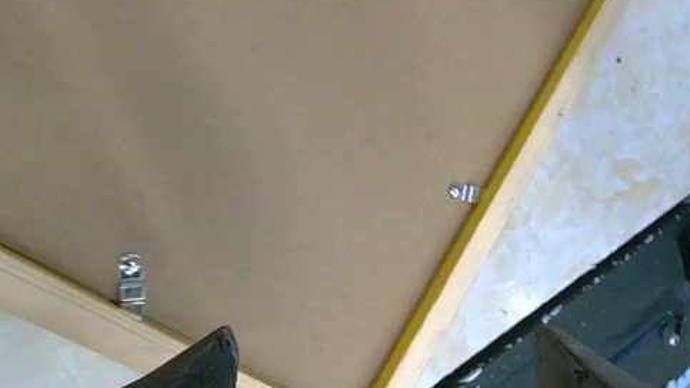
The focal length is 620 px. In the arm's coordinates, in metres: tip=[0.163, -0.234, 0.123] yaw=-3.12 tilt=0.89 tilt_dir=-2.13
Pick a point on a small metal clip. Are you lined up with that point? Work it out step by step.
Small metal clip: at (130, 260)
Where the gripper would land if lowered straight down: (230, 276)
Offset right in the picture ≈ -0.036 m
Offset up in the picture ≈ 0.010 m
Picture right, in the arm's axes = (cos(yaw), sin(yaw)) = (cos(-3.12), sin(-3.12)) = (-1.000, -0.022)
Picture up, in the arm's axes = (-sin(yaw), cos(yaw)) = (0.022, -1.000)
Move = offset right × picture right + offset up × picture up = -0.036 × (-1.000, -0.022) + 0.010 × (0.022, -1.000) = (0.036, -0.009) m
New position = tip + move = (0.163, -0.234) + (0.036, -0.009) = (0.199, -0.243) m
Length of the move = √(0.036² + (-0.009)²) = 0.037 m
Lined up (within 0.02 m)? 0.037 ≥ 0.02, so no
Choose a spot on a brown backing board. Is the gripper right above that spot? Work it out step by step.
Brown backing board: at (206, 96)
Where the gripper would land if lowered straight down: (230, 276)
Offset right in the picture ≈ -0.008 m
Offset up in the picture ≈ 0.067 m
Picture right, in the arm's axes = (cos(yaw), sin(yaw)) = (cos(-3.12), sin(-3.12)) = (-1.000, -0.022)
Picture up, in the arm's axes = (-sin(yaw), cos(yaw)) = (0.022, -1.000)
Move = offset right × picture right + offset up × picture up = -0.008 × (-1.000, -0.022) + 0.067 × (0.022, -1.000) = (0.009, -0.067) m
New position = tip + move = (0.163, -0.234) + (0.009, -0.067) = (0.172, -0.301) m
Length of the move = √(0.009² + (-0.067)²) = 0.068 m
Lined up (within 0.02 m)? 0.068 ≥ 0.02, so no
